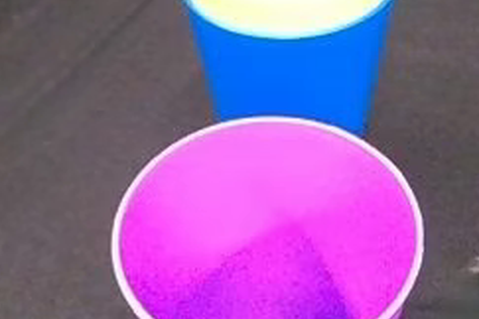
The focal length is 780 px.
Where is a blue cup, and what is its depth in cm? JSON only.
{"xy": [290, 62], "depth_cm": 20.9}
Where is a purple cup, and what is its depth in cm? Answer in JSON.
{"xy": [271, 288], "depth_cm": 21.6}
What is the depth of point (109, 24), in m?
0.352
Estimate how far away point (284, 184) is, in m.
0.191
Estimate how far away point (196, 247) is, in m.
0.195
